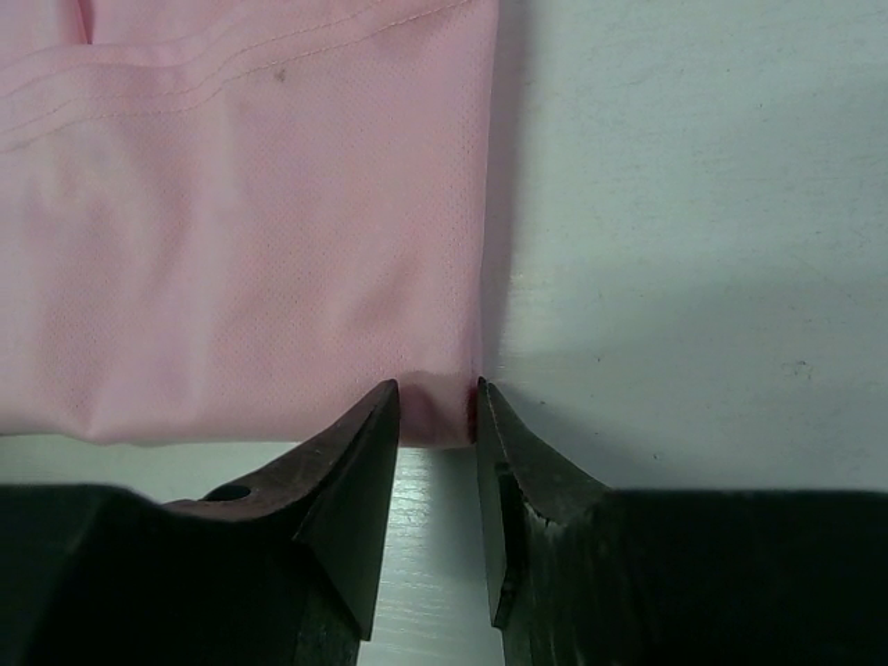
Input: Are the gripper and the pink cloth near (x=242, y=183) aligned to within 0.04 m? Answer yes or no.
Output: no
Input: how far do I still have to push forward to be even with the pink cloth
I need it in m.
Output: 0.068
